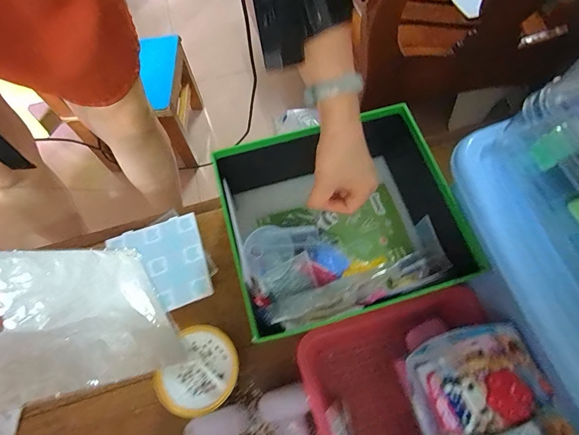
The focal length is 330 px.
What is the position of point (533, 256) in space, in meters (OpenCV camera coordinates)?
(0.232, 0.037, 0.317)

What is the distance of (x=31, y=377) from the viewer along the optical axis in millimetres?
217

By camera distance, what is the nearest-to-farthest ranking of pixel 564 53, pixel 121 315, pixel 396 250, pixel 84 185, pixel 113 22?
pixel 121 315, pixel 113 22, pixel 396 250, pixel 564 53, pixel 84 185

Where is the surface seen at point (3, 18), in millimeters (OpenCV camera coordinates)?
(-296, -206, 344)

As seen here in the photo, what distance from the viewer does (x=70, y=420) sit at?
0.444m

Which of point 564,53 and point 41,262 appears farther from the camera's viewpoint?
point 564,53

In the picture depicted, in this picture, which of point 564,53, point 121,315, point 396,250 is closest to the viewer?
point 121,315

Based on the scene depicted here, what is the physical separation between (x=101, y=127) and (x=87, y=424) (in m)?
0.426

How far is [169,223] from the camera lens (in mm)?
538

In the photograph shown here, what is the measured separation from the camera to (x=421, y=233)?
20.37 inches

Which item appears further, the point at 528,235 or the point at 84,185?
the point at 84,185

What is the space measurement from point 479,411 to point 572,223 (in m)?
0.216

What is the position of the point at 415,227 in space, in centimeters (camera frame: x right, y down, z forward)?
(19.9, 1.6, 52.3)

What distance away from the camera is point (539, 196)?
0.333 metres

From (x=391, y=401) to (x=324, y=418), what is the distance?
134mm

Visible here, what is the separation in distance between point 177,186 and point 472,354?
1.998 feet

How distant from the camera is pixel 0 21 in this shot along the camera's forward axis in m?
0.344

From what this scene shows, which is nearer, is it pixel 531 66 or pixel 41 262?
pixel 41 262

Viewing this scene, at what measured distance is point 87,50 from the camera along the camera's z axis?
16.19 inches

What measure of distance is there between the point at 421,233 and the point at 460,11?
63.5 centimetres

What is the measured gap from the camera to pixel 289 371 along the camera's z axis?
0.464 metres

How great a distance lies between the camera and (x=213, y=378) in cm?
43.9
